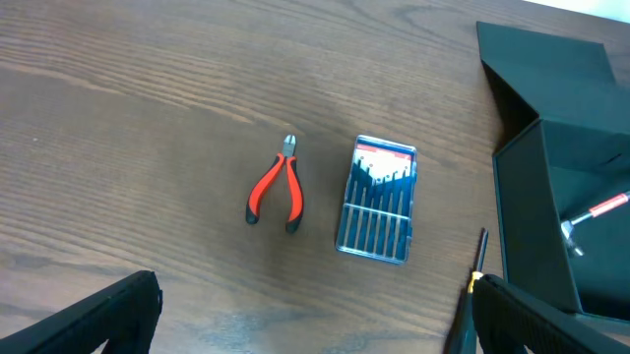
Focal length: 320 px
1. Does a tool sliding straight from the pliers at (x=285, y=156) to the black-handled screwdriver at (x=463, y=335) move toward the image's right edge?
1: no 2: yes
2: yes
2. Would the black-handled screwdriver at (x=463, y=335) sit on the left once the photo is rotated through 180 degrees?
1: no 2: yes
2: yes
